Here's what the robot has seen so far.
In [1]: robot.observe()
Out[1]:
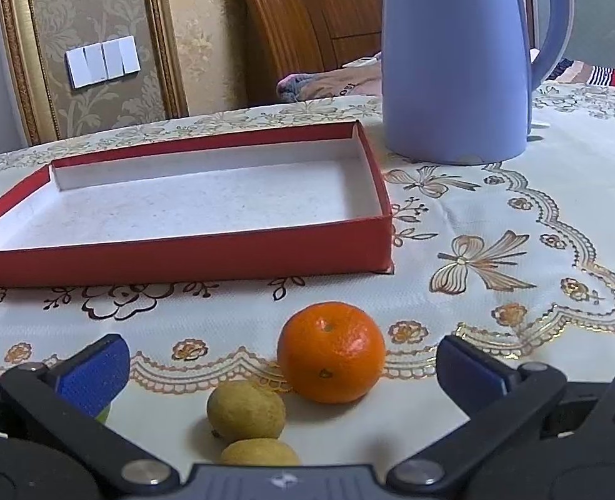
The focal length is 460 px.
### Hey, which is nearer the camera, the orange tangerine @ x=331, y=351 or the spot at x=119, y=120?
the orange tangerine @ x=331, y=351

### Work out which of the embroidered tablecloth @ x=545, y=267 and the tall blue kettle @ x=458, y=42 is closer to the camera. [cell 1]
the embroidered tablecloth

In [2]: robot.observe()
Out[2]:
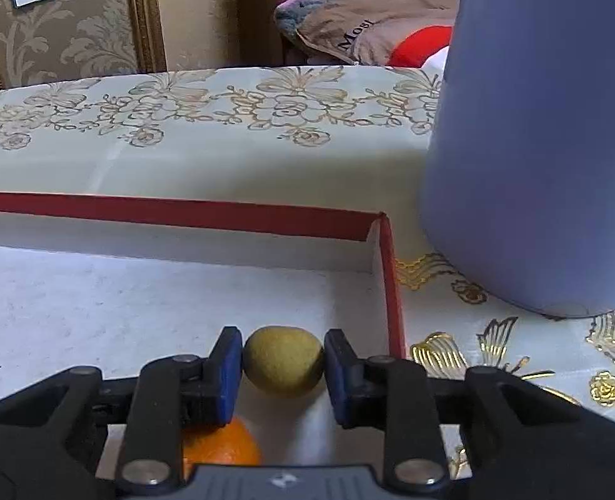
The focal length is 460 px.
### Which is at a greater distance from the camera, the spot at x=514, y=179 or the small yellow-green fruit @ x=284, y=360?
the spot at x=514, y=179

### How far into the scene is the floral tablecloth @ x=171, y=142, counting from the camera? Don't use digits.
thirty-two centimetres

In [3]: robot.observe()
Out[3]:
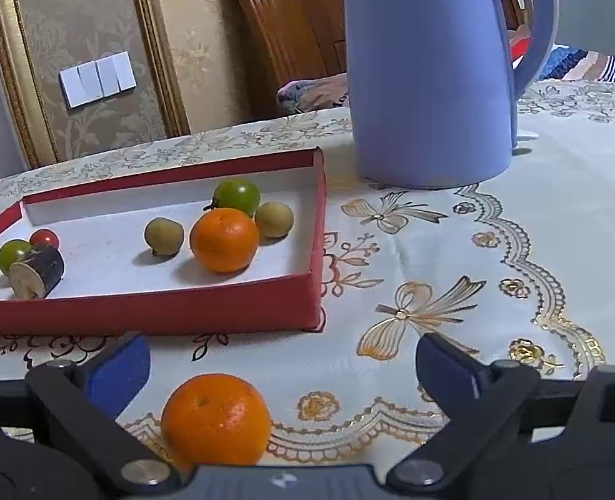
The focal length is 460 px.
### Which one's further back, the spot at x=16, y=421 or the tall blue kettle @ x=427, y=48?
the tall blue kettle @ x=427, y=48

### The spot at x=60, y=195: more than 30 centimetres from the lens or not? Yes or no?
yes

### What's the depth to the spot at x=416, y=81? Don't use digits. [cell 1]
forty centimetres

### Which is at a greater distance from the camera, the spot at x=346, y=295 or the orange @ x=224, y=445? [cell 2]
the spot at x=346, y=295

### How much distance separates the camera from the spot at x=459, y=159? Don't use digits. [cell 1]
forty centimetres

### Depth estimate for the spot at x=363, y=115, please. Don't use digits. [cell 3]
forty centimetres

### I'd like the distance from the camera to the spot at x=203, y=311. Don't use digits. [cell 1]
twenty-five centimetres

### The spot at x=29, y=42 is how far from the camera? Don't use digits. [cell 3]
eighty-two centimetres

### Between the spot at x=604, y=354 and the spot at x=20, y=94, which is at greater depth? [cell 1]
the spot at x=20, y=94

